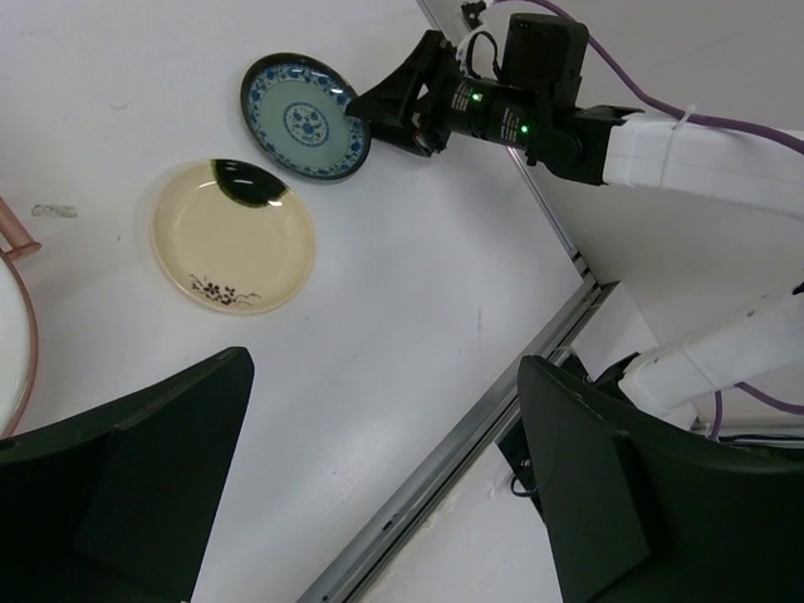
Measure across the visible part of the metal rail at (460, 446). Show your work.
True span ≈ 4.5 cm
Edges: (446, 434), (475, 459)
Apparent span = √((475 - 446)² + (459 - 434)²) = 38 px
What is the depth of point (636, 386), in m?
0.494
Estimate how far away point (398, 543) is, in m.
0.485
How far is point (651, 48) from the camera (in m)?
0.609
